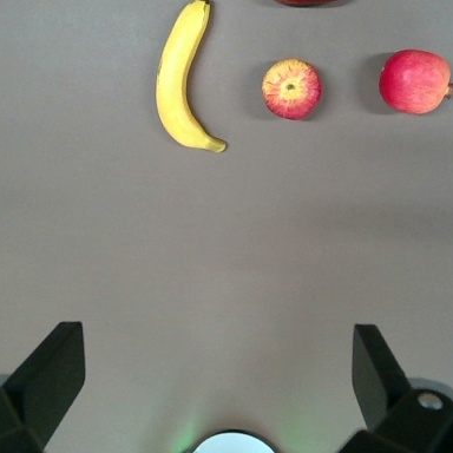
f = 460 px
the apple at [291, 86] width (real) = 2.7 inches.
viewer distance to the apple at [291, 86] = 20.7 inches.
distance the banana at [189, 28] to the apple at [291, 86] = 5.8 inches.
depth reading for the banana = 21.9 inches.
